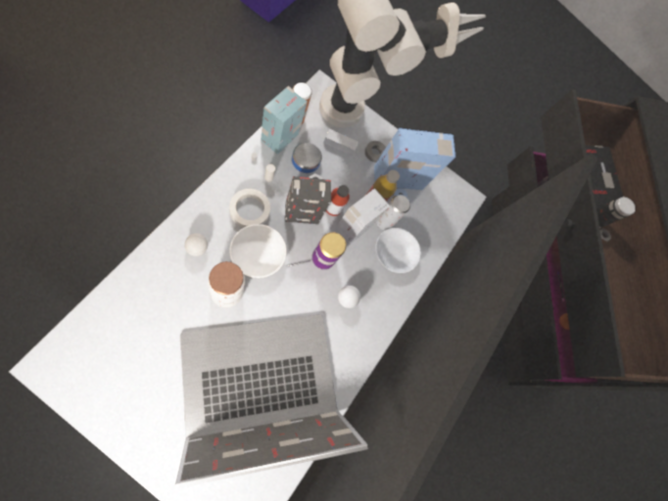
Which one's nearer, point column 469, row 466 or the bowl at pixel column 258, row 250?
bowl at pixel column 258, row 250
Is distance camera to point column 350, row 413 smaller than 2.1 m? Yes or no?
Yes
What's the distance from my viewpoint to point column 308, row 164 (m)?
1.168
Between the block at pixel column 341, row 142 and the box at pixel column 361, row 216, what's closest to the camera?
box
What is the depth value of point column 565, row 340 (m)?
1.603
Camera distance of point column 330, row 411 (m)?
1.011
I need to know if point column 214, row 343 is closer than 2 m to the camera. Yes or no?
Yes
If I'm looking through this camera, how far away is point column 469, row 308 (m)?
0.999
